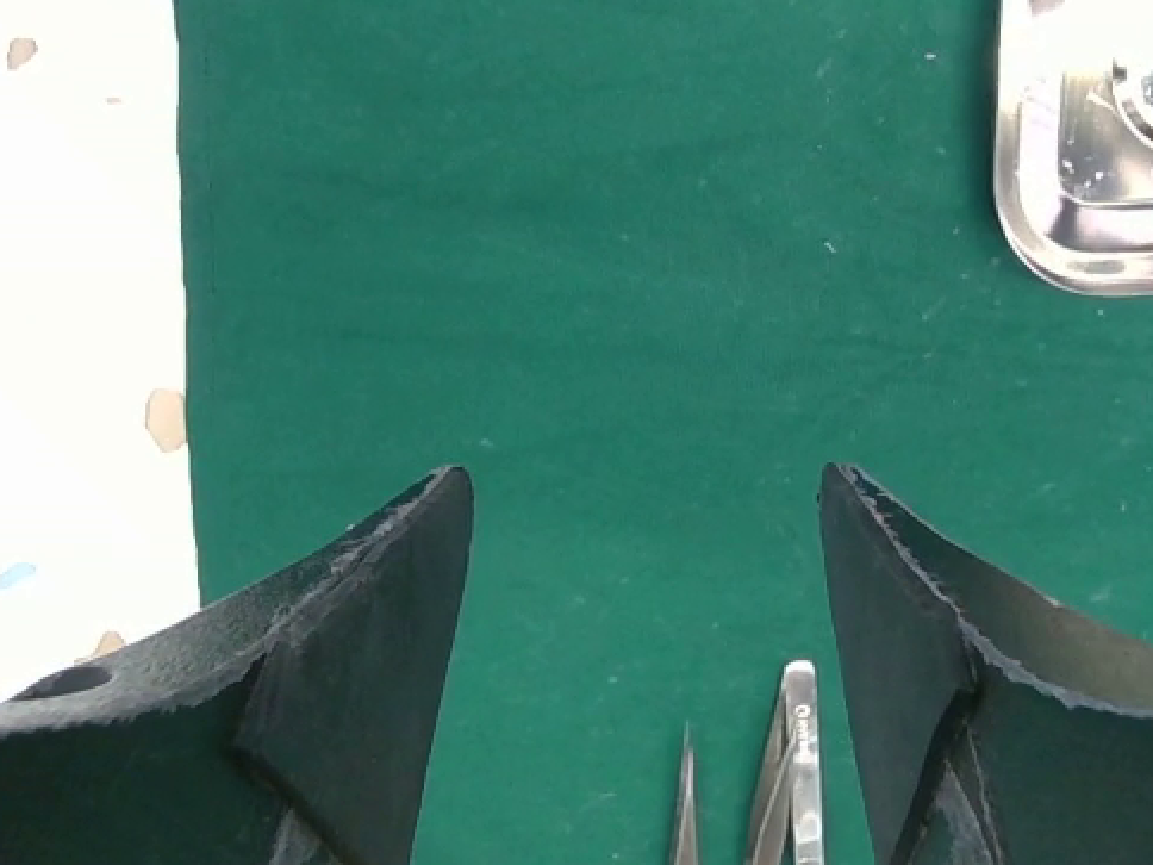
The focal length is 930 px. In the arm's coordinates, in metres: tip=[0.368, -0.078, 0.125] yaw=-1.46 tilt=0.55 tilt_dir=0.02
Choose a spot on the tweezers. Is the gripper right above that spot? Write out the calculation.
Tweezers: at (787, 801)
Where the gripper would land: (641, 298)
Gap right in the image ≈ 0.046 m
Gap up in the image ≈ -0.173 m
Image right, in the arm's axes = (cos(yaw), sin(yaw)) = (cos(-1.46), sin(-1.46)) = (0.111, -0.994)
Image up, in the arm's axes = (-sin(yaw), cos(yaw)) = (0.994, 0.111)
Move = gap right × image right + gap up × image up = 0.046 × (0.111, -0.994) + (-0.173) × (0.994, 0.111) = (-0.167, -0.065) m
New position = tip + move = (0.368, -0.078) + (-0.167, -0.065) = (0.201, -0.143) m
Length of the move = √((-0.167)² + (-0.065)²) = 0.179 m
Lined up (within 0.02 m)? 0.179 ≥ 0.02, so no
